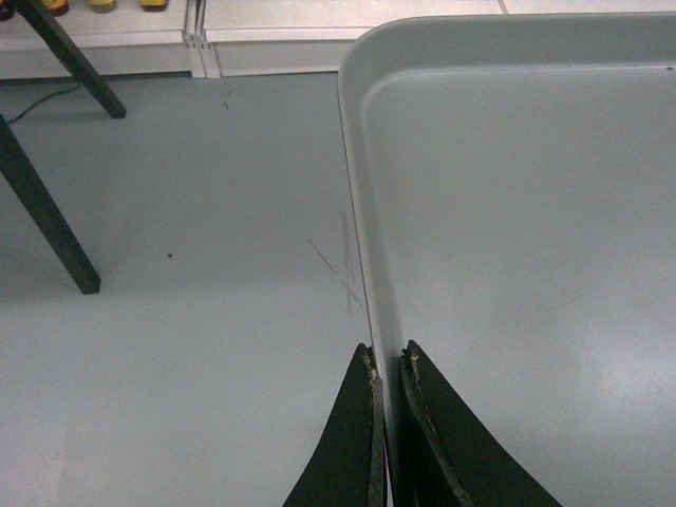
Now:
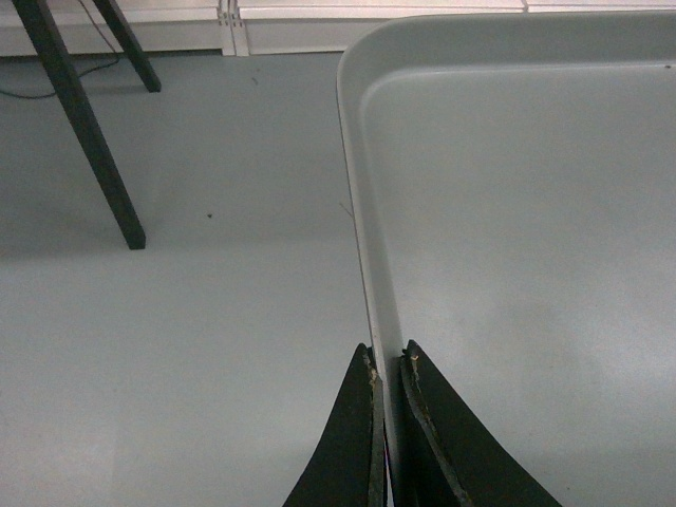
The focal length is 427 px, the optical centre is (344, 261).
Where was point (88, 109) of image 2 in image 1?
[20, 155]
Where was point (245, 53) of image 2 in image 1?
[216, 75]
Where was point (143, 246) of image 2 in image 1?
[96, 290]
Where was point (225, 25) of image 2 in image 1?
[193, 48]
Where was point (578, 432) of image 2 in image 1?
moved
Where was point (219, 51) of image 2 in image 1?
[188, 73]
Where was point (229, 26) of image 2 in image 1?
[197, 49]
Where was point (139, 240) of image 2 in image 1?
[92, 284]
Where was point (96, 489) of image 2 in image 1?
out of view
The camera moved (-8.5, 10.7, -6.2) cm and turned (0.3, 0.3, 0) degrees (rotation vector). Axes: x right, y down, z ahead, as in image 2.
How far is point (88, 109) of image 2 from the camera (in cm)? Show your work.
Match in image 1: (20, 155)
Lens distortion: small
Corrected for the turn = (20, 155) rotated by (-0.3, -0.3, 0) degrees = (17, 157)
Disparity in x = 17 - 88 = -71 px
Pixels from centre = 17 - 344 = -327 px
Depth = (focal length * move right - pixels from centre * move ahead) / disparity = (427 * (-8.5) - (-327) * (-6.2)) / (-71) = (-3629.5 - 2027.4) / (-71) = -5656.9 / (-71) = 79.7 cm
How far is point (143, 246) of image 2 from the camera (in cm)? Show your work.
Match in image 1: (96, 290)
Lens distortion: small
Corrected for the turn = (96, 290) rotated by (-0.3, -0.3, 0) degrees = (93, 292)
Disparity in x = 93 - 143 = -50 px
Pixels from centre = 93 - 344 = -251 px
Depth = (focal length * move right - pixels from centre * move ahead) / disparity = (427 * (-8.5) - (-251) * (-6.2)) / (-50) = (-3629.5 - 1556.2) / (-50) = -5185.7 / (-50) = 103.7 cm
